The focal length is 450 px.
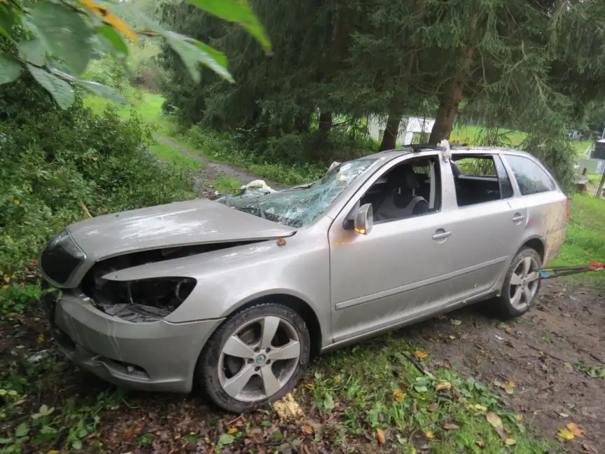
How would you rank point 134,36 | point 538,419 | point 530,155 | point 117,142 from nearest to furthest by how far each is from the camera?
point 134,36, point 538,419, point 530,155, point 117,142

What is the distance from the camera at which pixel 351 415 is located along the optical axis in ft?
9.40

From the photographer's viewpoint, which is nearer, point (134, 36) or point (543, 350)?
point (134, 36)

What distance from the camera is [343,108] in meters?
10.7

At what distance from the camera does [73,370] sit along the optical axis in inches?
122

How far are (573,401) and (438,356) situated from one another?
100 cm

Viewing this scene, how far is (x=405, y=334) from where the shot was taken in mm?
4023

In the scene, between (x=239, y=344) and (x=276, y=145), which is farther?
(x=276, y=145)

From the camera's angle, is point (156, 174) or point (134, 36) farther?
point (156, 174)

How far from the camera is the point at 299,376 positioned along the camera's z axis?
118 inches

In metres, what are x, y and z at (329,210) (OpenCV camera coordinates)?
(0.19, -0.12, 3.20)

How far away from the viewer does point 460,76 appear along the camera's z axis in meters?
9.44

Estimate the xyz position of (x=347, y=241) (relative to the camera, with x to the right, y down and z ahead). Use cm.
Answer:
(31, 10, 310)

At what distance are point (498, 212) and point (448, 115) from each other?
679 cm

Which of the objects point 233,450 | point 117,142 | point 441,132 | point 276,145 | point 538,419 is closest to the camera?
point 233,450

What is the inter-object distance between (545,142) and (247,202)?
701 cm

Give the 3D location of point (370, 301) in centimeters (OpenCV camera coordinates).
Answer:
(50, 54, 324)

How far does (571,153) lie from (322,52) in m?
7.20

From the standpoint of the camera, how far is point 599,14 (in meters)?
7.62

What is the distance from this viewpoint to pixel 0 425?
257 cm

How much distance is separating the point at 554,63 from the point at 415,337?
8.28 m

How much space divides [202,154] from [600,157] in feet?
108

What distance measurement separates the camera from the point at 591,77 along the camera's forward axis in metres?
9.38
